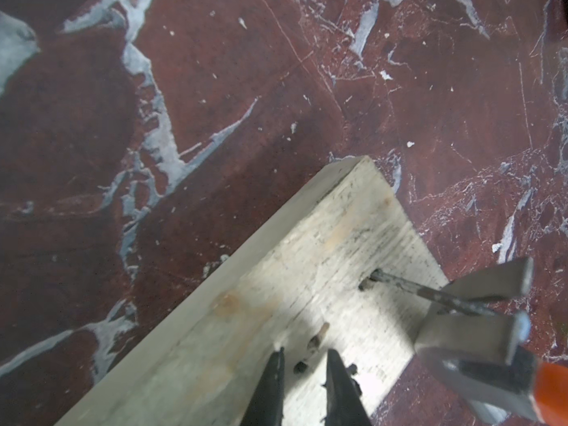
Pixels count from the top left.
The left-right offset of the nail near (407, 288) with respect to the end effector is 0.040m to the right.
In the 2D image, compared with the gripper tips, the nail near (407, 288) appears higher.
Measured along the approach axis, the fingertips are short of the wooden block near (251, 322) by 0.006m.
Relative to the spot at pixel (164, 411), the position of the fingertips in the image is higher.
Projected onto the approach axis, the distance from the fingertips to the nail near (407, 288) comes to 0.019m.
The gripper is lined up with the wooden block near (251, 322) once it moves 0.018m to the left and 0.011m up.
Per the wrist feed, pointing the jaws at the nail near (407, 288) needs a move up.
